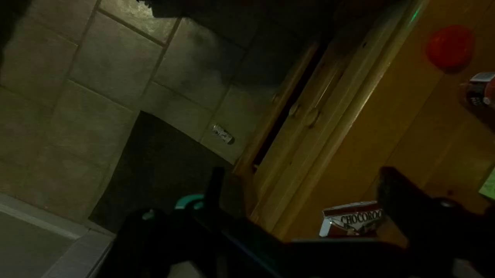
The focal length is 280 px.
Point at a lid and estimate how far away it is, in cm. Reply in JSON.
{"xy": [450, 46], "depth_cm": 38.6}
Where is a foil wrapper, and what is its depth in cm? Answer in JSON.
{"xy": [351, 219], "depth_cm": 41.1}
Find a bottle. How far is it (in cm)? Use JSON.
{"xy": [481, 90], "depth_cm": 38.7}
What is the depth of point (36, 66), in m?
1.24
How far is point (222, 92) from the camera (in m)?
1.32
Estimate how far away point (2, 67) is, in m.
1.23
